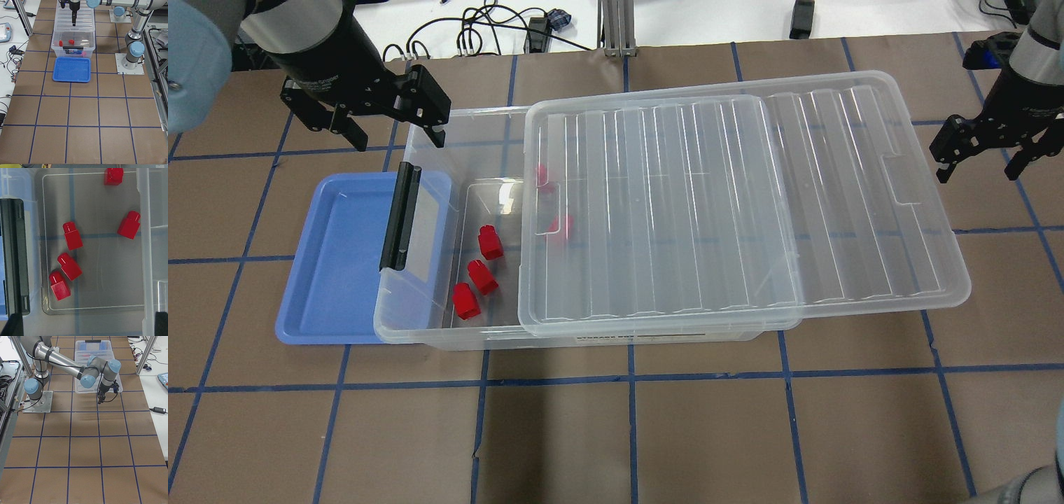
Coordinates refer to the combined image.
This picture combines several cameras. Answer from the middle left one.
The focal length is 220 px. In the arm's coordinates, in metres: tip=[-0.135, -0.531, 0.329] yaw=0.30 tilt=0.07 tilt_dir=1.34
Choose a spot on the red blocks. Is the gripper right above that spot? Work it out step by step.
Red blocks: pixel (69, 265)
Where the gripper would land: (72, 258)
Offset right in the picture ≈ -0.008 m
Offset up in the picture ≈ -0.014 m
Picture right, in the arm's axes = (cos(yaw), sin(yaw)) = (cos(0.30), sin(0.30)) = (0.955, 0.296)
Picture up, in the arm's axes = (-sin(yaw), cos(yaw)) = (-0.296, 0.955)
Move = offset right * picture right + offset up * picture up = -0.008 * (0.955, 0.296) + (-0.014) * (-0.296, 0.955) = (-0.003, -0.016) m
Target = tip + move = (-0.135, -0.531) + (-0.003, -0.016) = (-0.138, -0.547) m
Length of the move = sqrt((-0.003)^2 + (-0.016)^2) = 0.016 m
Lined up (within 0.02 m)? 0.016 < 0.02, so yes
